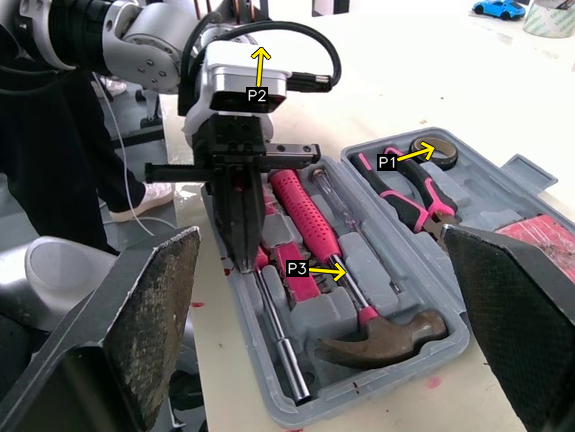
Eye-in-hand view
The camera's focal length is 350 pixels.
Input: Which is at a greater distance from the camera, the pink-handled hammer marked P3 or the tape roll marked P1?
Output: The tape roll.
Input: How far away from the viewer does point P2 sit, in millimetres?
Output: Approx. 194 mm.
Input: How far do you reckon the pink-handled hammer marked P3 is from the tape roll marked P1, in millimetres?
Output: Approx. 177 mm.
